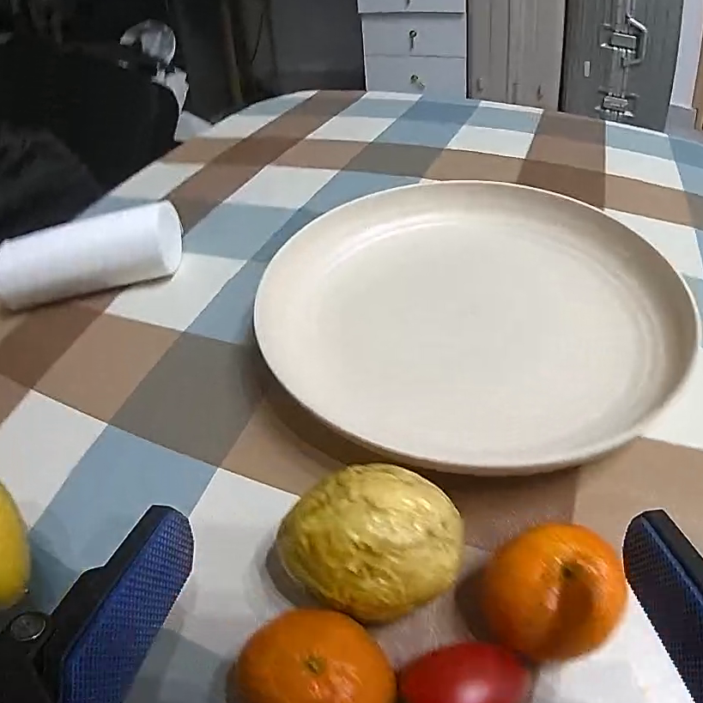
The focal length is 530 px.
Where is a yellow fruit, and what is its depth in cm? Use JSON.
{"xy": [374, 542], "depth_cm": 12.8}
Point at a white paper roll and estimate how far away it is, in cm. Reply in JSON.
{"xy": [122, 247], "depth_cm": 26.6}
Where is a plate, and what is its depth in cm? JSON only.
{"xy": [456, 324], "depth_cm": 24.3}
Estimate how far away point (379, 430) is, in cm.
20.0
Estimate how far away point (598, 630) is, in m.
0.121
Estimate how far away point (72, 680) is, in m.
0.057
